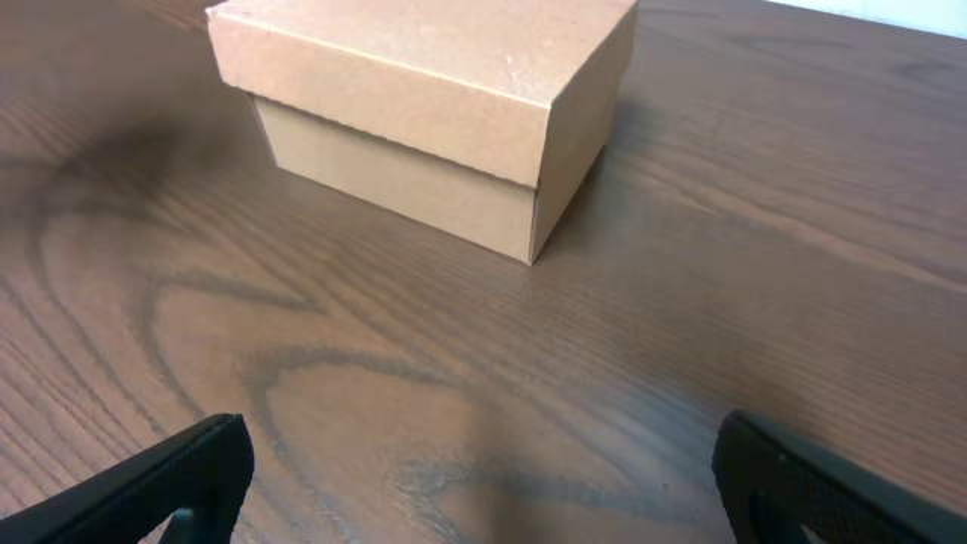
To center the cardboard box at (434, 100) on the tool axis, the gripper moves 1 inch left and 2 inches up.
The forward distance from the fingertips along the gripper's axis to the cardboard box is 6 inches.
